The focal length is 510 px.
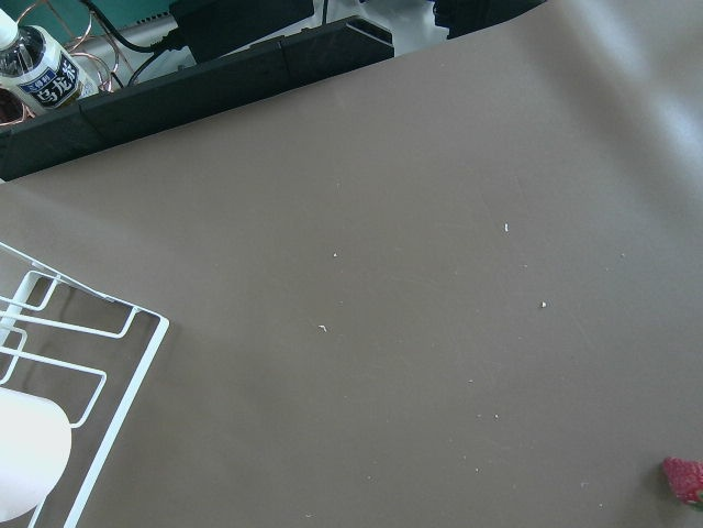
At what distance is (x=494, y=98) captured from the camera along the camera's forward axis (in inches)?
18.69

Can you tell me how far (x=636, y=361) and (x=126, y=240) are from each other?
43.1 centimetres

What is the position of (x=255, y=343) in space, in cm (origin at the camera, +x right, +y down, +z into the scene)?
(-7.8, 6.2, 41.2)

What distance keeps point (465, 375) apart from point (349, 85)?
28.9 cm

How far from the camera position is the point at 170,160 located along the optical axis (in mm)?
474

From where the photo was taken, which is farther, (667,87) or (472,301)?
(667,87)

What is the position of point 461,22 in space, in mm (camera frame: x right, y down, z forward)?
(121, -270, 564)

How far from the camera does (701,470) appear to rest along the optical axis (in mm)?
339

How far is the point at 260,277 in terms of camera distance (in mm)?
431

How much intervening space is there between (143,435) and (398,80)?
15.00 inches

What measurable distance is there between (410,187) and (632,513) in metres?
0.297

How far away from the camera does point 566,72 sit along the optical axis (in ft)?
1.572

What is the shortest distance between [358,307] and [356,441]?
0.103 m

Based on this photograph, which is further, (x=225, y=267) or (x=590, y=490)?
(x=225, y=267)

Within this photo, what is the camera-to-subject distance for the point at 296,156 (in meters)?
0.467

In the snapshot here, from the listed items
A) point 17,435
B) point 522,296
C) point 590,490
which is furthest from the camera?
point 522,296

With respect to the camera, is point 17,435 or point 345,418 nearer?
point 17,435

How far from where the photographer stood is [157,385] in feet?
1.331

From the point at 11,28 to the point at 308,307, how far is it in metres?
0.323

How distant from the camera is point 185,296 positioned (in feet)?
1.408

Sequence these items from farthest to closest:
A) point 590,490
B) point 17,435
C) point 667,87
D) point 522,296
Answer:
point 667,87
point 522,296
point 590,490
point 17,435

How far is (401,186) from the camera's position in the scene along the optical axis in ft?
1.478

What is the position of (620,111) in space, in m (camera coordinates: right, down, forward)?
(0.243, -0.141, 0.462)
